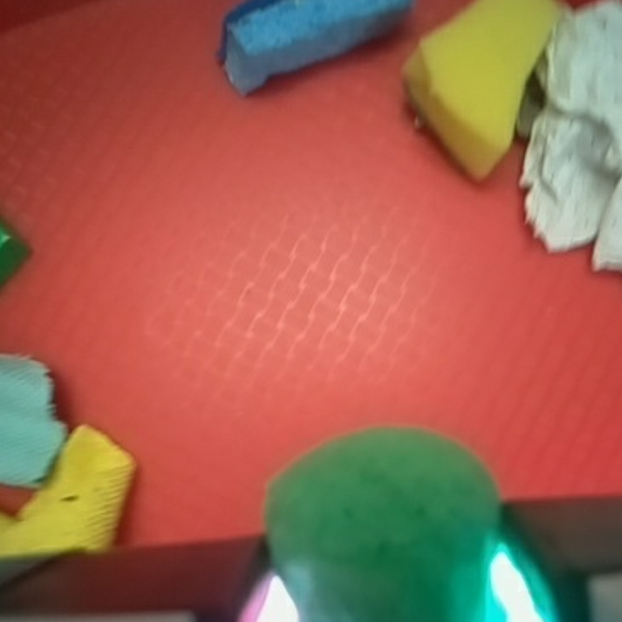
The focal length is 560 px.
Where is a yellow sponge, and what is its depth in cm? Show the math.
Location: (478, 67)
Edges: (432, 128), (557, 3)
Span in the image = √((557 − 432)² + (128 − 3)²) = 177 px
Physical span ≈ 5.9 cm
Distance from the camera = focal length × physical span / span in the image = 560 × 5.9 / 177 = 18.7 cm
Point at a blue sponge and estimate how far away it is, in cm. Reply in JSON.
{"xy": [316, 16], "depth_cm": 19.1}
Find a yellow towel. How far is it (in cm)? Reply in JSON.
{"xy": [4, 524], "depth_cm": 18.9}
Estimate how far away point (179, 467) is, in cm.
20.3
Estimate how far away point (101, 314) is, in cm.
20.3
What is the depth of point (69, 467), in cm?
19.1
